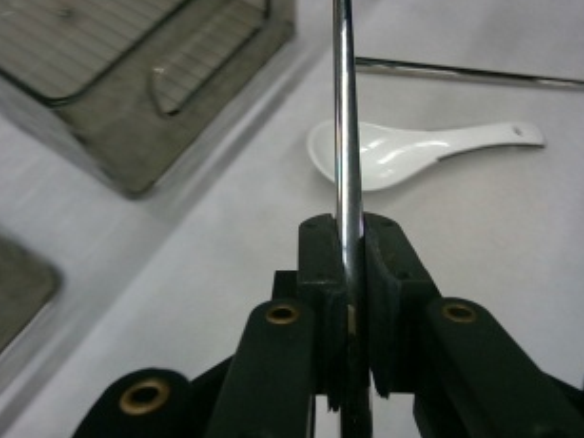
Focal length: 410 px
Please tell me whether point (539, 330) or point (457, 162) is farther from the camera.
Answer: point (457, 162)
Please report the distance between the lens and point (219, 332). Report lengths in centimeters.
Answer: ~18.7 centimetres
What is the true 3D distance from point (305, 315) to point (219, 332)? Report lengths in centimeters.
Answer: ~12.5 centimetres
